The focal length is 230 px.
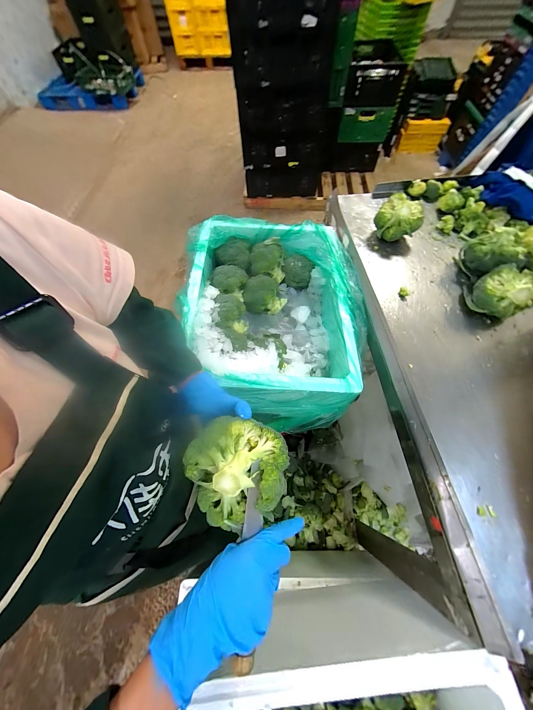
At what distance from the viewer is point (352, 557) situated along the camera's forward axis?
71.6cm

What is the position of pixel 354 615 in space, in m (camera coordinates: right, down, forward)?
(0.162, 0.479, 0.431)

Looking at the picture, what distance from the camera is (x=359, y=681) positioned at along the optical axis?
1.049 ft

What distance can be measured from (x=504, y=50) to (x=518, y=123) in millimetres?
296

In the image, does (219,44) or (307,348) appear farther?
(219,44)

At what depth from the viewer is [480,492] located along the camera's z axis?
0.401m

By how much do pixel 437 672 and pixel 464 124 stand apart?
2.124 metres

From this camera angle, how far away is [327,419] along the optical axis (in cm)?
63.7

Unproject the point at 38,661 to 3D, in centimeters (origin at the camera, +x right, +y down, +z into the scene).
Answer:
(-76.6, 103.1, 78.9)

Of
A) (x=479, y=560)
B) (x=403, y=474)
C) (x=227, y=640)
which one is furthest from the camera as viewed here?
(x=403, y=474)

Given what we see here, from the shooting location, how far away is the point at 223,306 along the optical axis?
60.5cm

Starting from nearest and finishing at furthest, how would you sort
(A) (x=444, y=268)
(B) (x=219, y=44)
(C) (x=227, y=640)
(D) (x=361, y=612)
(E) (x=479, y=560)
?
(C) (x=227, y=640)
(E) (x=479, y=560)
(D) (x=361, y=612)
(A) (x=444, y=268)
(B) (x=219, y=44)

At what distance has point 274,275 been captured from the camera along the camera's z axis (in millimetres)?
755

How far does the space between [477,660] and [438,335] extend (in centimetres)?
52.1

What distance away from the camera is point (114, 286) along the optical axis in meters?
0.248

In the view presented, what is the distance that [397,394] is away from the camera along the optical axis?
0.487 meters

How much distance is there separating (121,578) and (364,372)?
1.012 m

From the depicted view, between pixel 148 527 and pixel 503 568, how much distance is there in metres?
0.528

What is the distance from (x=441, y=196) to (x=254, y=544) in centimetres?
95.2

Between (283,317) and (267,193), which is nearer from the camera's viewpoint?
(283,317)

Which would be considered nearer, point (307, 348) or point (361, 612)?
point (361, 612)

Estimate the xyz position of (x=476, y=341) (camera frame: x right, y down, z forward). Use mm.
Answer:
(470, -31, 526)

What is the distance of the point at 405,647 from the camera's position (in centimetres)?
34.2
